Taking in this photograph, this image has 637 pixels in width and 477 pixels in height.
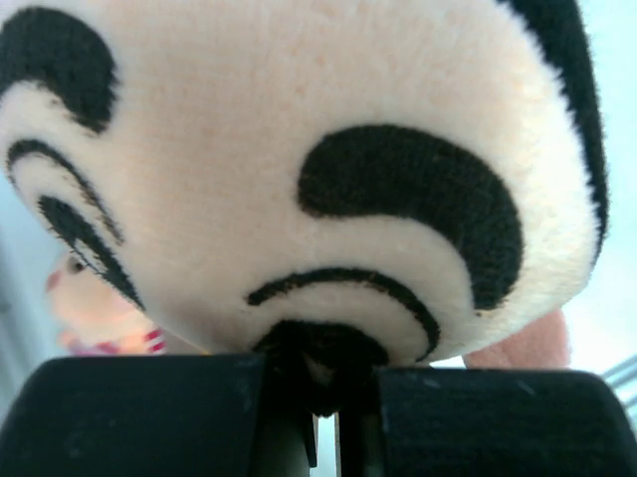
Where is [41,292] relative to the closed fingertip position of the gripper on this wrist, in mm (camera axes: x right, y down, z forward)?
(-283, 34, 235)

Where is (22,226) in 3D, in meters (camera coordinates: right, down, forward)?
(-0.303, -0.013, 0.386)

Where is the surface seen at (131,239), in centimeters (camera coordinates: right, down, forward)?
(-3.2, 0.0, 6.5)

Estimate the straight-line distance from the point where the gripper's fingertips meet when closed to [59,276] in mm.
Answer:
266

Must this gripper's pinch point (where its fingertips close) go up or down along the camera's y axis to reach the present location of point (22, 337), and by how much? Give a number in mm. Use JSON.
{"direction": "down", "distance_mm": 78}

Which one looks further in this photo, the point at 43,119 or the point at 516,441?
the point at 43,119

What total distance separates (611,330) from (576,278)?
55.9cm

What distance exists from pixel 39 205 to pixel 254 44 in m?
0.049

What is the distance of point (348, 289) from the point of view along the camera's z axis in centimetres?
6.4

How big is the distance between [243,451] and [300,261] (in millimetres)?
34

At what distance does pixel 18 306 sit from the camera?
0.383 metres

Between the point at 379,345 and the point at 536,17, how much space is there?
53mm

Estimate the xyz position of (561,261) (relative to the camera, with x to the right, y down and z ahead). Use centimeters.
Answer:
(3.7, 0.3, 5.9)

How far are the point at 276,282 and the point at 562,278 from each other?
4.6cm

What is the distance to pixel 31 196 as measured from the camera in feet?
0.218

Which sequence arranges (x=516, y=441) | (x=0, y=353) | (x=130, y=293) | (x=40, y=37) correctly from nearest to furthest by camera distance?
(x=516, y=441), (x=40, y=37), (x=130, y=293), (x=0, y=353)

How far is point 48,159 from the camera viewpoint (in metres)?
0.060

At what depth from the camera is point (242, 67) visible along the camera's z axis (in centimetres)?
4.8

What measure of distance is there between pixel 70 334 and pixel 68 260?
0.062 meters

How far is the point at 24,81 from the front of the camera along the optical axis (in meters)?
0.054

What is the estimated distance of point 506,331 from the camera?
0.221 ft

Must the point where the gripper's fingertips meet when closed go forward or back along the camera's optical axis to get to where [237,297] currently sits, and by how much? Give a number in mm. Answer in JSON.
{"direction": "back", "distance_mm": 82}

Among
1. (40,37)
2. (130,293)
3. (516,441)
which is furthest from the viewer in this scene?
(130,293)

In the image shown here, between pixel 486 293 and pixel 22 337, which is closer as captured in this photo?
pixel 486 293

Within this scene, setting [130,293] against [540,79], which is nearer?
[540,79]

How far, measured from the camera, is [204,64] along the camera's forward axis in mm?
49

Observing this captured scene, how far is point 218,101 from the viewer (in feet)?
0.167
